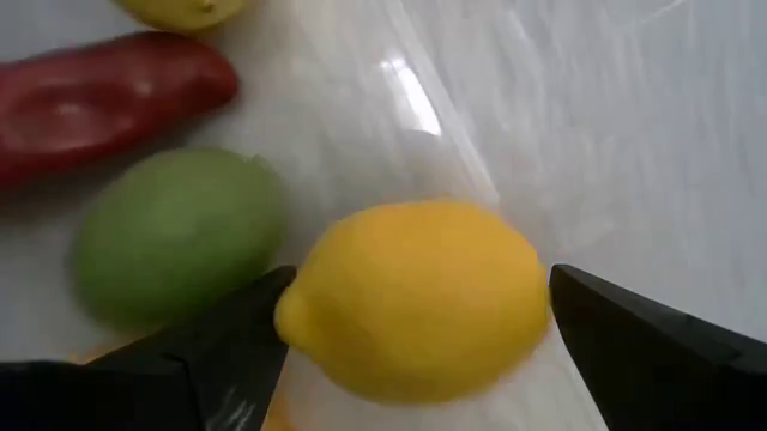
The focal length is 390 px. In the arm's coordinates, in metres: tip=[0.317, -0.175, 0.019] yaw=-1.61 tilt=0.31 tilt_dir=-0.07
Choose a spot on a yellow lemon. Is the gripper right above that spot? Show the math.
Yellow lemon: pixel (412, 298)
Going straight down, the gripper lands at: (418, 283)
Error right in the image ~ -0.004 m
Error up in the image ~ 0.001 m
Image right, in the arm's axes = (cos(yaw), sin(yaw)) = (cos(-1.61), sin(-1.61)) = (-0.039, -0.999)
Image up, in the arm's axes = (-sin(yaw), cos(yaw)) = (0.999, -0.039)
Move = error right * image right + error up * image up = -0.004 * (-0.039, -0.999) + 0.001 * (0.999, -0.039) = (0.001, 0.004) m
Goal = tip + move = (0.317, -0.175) + (0.001, 0.004) = (0.318, -0.171) m
Distance to move = sqrt(0.001**2 + 0.004**2) = 0.004 m
Lined up (within 0.02 m)? 0.004 < 0.02, so yes
